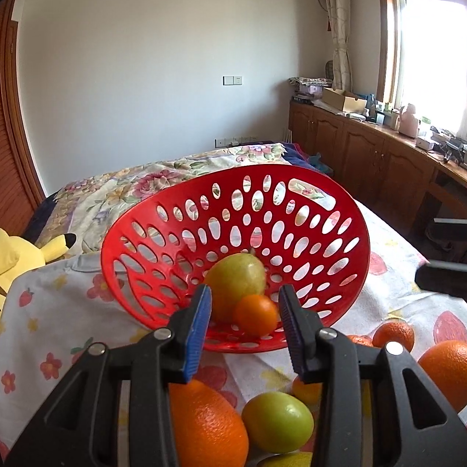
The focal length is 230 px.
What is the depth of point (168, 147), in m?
1.839
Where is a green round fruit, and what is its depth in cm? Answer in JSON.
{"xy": [276, 421], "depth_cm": 11.0}
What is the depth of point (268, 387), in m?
0.168
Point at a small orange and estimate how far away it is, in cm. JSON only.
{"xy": [256, 314], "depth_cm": 14.7}
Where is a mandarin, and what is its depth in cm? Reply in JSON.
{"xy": [394, 335], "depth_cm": 16.0}
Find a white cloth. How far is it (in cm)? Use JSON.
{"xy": [63, 320], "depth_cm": 19.7}
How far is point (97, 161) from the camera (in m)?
1.635
